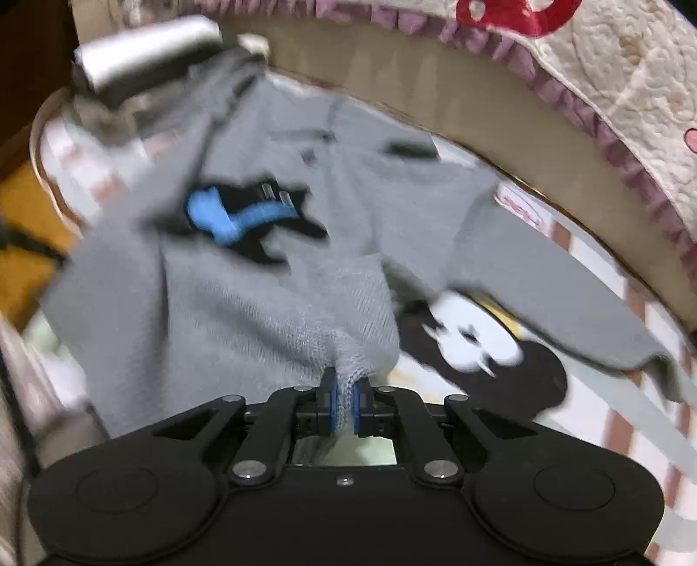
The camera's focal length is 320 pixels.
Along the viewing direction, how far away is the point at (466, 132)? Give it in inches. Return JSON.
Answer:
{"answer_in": 20.8}
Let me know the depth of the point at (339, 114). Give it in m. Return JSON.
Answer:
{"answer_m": 0.491}
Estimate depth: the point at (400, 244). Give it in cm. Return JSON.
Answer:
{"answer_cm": 34.3}
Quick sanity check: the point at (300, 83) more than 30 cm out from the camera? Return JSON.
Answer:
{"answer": true}
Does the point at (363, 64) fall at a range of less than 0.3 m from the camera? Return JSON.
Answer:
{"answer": false}
